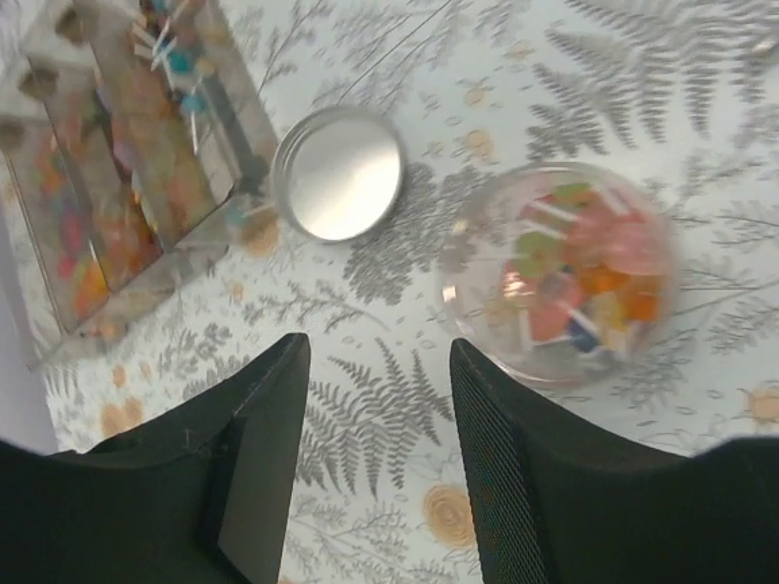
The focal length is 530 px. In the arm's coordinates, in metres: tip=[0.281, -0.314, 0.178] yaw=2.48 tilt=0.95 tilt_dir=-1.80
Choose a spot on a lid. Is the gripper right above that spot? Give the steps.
Lid: pixel (338, 162)
Where the gripper would land: (530, 305)
Gap right in the image ≈ -0.127 m
Gap up in the image ≈ 0.089 m
Image right, in the arm's axes = (cos(yaw), sin(yaw)) = (cos(2.48), sin(2.48)) = (-0.789, 0.614)
Image up, in the arm's axes = (-sin(yaw), cos(yaw)) = (-0.614, -0.789)
Move = gap right × image right + gap up × image up = -0.127 × (-0.789, 0.614) + 0.089 × (-0.614, -0.789) = (0.046, -0.148) m
Target = tip + move = (0.281, -0.314) + (0.046, -0.148) = (0.327, -0.462) m
Length of the move = √(0.046² + (-0.148)²) = 0.155 m
Lined up (within 0.02 m)? 0.155 ≥ 0.02, so no
